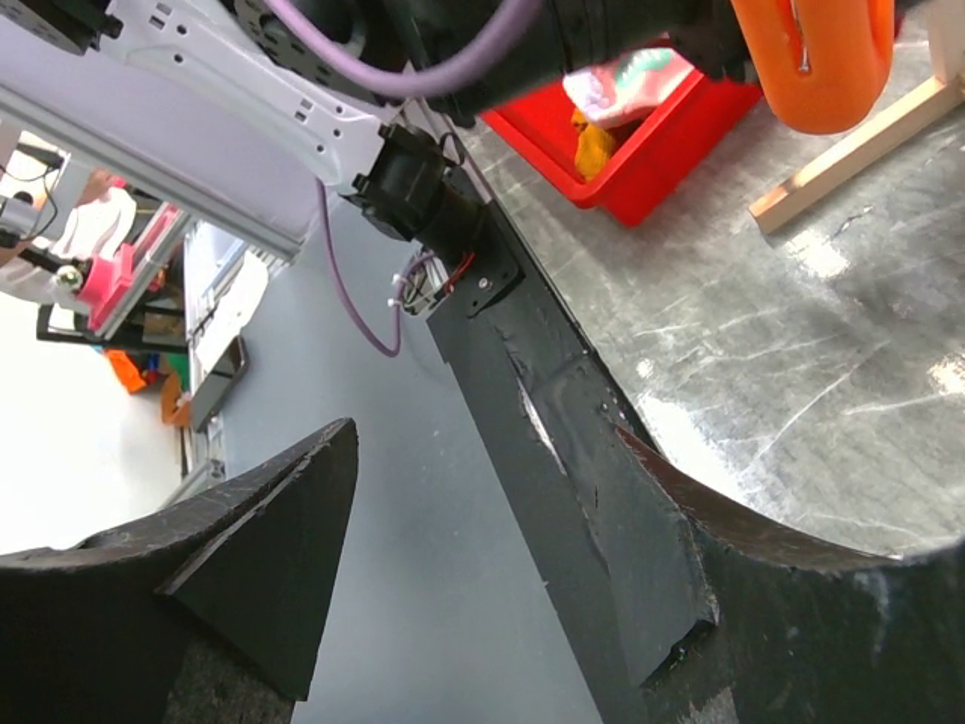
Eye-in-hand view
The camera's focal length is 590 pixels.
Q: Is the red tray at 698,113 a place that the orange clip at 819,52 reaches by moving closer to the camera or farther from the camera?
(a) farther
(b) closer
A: (a)
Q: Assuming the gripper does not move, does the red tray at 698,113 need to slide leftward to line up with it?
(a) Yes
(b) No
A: (a)
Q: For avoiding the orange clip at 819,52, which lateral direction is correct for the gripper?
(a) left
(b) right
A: (a)
